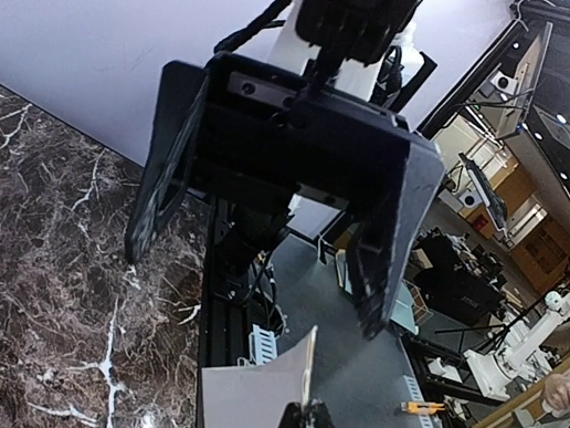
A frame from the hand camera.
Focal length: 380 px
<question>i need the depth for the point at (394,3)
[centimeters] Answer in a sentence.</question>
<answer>From the lens, the point at (394,3) is about 12.0cm away.</answer>
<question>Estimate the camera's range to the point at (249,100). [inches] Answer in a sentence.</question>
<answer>The point at (249,100) appears at a camera distance of 6.8in.</answer>
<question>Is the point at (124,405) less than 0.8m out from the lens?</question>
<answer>Yes</answer>
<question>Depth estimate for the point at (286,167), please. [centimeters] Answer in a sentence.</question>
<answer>The point at (286,167) appears at a camera distance of 18.5cm.</answer>
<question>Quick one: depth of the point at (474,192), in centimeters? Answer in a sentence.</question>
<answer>The point at (474,192) is at a depth of 83.8cm.</answer>
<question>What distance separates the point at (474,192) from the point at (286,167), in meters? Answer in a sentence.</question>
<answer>The straight-line distance between the point at (474,192) and the point at (286,167) is 0.796m.</answer>
